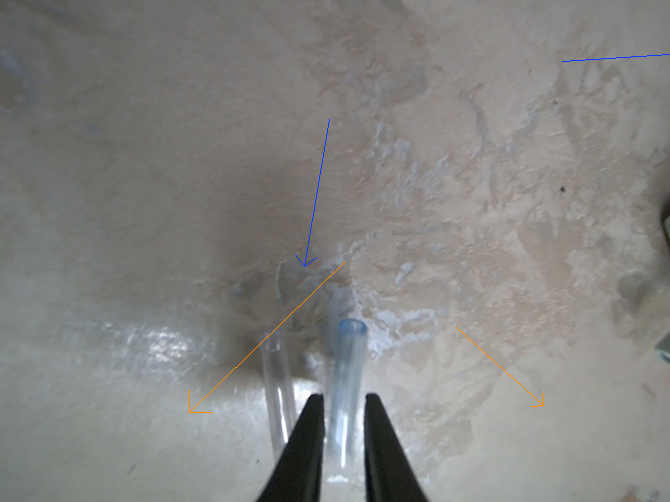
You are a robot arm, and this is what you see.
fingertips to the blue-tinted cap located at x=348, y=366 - 0.000 m to the right; 0.003 m up; 0.013 m forward
